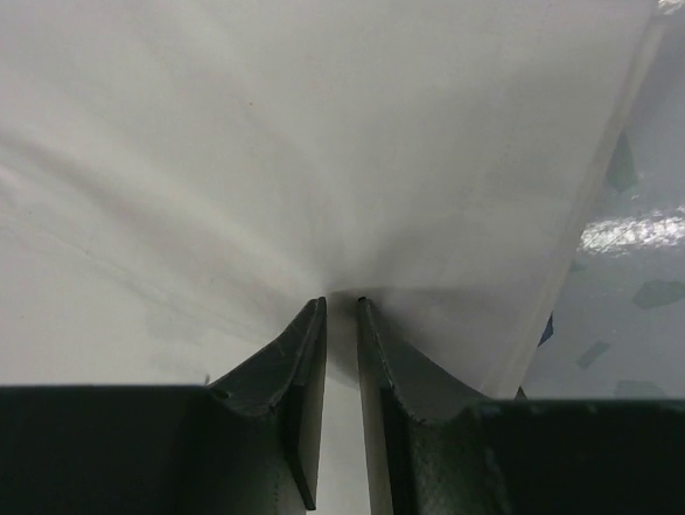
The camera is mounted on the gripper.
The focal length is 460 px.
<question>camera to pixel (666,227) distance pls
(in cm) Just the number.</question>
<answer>11.5</answer>
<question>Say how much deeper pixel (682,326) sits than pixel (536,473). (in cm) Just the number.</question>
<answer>9.0</answer>
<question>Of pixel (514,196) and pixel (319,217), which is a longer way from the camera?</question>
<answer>pixel (319,217)</answer>
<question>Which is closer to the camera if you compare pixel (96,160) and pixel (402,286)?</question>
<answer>pixel (402,286)</answer>
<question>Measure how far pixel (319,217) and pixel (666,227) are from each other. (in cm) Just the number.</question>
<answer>9.8</answer>
